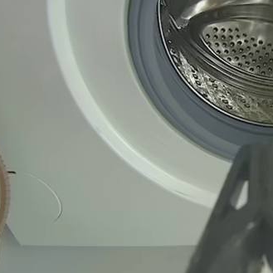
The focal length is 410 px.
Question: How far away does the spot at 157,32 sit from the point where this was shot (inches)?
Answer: 19.8 inches.

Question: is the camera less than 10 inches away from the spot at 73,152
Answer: No.

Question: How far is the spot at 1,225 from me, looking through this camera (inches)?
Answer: 21.8 inches.

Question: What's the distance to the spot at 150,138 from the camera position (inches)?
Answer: 22.4 inches.

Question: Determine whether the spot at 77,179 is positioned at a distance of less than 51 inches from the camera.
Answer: Yes.

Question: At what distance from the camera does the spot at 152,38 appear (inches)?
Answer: 19.3 inches.

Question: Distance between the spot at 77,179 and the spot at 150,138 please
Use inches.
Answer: 5.1 inches.

